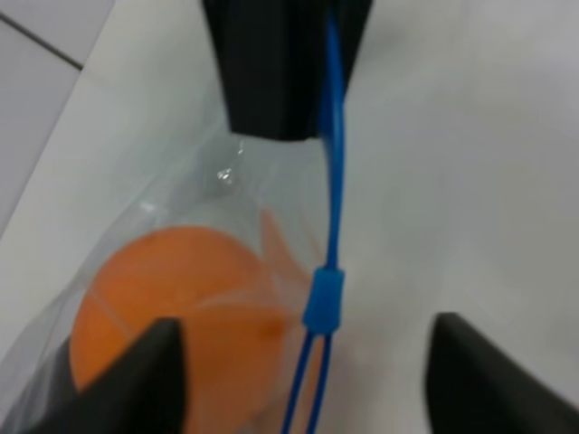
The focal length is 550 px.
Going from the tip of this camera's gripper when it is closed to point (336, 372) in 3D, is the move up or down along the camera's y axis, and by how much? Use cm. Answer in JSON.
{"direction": "down", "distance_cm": 3.8}

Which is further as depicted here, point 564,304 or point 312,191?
point 312,191

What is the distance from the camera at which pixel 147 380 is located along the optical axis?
3.73 inches

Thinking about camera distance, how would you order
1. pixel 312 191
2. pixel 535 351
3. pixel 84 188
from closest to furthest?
pixel 535 351
pixel 312 191
pixel 84 188

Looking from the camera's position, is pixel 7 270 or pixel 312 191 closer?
pixel 312 191

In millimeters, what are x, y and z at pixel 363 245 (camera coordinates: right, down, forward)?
(33, 12, 262)

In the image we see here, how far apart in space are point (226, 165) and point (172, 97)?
0.096 m

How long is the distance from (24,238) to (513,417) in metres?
0.432

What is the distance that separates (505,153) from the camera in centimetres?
23.7

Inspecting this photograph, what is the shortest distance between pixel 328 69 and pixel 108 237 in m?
0.298

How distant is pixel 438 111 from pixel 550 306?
0.107m

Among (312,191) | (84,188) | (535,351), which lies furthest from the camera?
(84,188)

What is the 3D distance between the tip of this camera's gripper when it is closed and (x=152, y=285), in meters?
0.111

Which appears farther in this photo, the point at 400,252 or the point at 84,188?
the point at 84,188

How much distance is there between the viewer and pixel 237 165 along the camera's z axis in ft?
1.095

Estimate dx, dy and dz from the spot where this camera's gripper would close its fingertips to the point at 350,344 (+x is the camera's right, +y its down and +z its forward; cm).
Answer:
(2.2, 2.6, 12.4)

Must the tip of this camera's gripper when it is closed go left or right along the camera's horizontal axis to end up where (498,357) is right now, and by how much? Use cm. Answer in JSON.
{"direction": "right", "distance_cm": 3.3}

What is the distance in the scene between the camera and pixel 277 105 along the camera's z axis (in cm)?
12.1

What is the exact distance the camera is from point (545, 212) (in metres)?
0.218

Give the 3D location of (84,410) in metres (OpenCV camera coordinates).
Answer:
(-0.032, 0.029, 0.084)

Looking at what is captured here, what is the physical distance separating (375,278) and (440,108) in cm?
8.9

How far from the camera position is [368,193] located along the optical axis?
0.893 feet

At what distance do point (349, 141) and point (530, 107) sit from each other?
0.090 metres

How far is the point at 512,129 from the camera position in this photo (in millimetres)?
240

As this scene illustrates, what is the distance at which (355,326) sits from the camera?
249mm

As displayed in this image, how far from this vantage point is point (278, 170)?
312 mm

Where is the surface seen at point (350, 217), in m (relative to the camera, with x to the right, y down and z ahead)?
(0.028, -0.002, 0.273)
